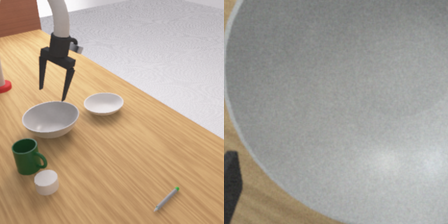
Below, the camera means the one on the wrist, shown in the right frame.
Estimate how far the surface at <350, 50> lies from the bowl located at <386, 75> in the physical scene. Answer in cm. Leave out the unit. 2.7
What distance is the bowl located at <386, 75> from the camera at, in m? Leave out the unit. 0.259
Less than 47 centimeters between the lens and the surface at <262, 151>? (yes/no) Yes.
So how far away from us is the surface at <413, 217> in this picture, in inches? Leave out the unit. 9.9
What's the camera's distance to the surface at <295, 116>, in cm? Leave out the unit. 27.0
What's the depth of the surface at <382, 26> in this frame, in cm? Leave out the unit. 24.3
